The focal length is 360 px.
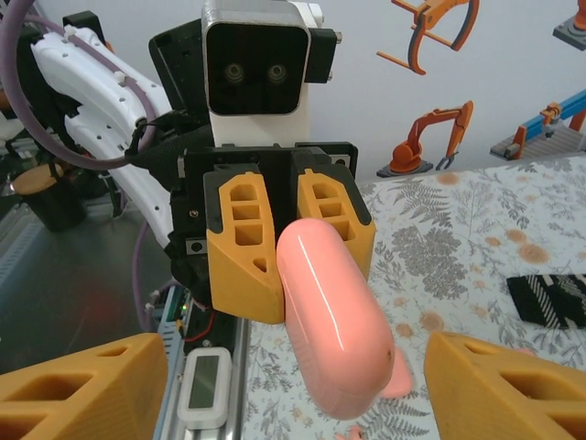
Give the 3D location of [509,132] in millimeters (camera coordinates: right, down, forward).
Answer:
(453, -182, 752)

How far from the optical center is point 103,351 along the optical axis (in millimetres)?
80

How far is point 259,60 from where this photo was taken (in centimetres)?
14.7

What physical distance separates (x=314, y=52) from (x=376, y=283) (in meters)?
0.44

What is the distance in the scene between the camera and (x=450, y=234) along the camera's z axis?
0.59 meters

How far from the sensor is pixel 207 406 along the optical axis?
41.2 centimetres

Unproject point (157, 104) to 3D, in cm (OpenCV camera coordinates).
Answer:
(-12.9, -10.9, 33.9)

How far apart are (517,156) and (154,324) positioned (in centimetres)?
80.6

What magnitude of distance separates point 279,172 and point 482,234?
51.0 cm

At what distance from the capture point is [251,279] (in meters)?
0.12

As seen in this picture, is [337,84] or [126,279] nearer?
[126,279]

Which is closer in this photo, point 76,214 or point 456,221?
point 456,221

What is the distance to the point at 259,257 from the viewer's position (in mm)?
129

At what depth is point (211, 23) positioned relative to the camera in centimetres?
13.2

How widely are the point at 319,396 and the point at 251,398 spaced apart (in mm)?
381

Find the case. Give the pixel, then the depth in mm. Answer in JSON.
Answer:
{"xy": [334, 321], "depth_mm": 96}

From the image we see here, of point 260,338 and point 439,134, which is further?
point 439,134

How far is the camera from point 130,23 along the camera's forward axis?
23.63 inches
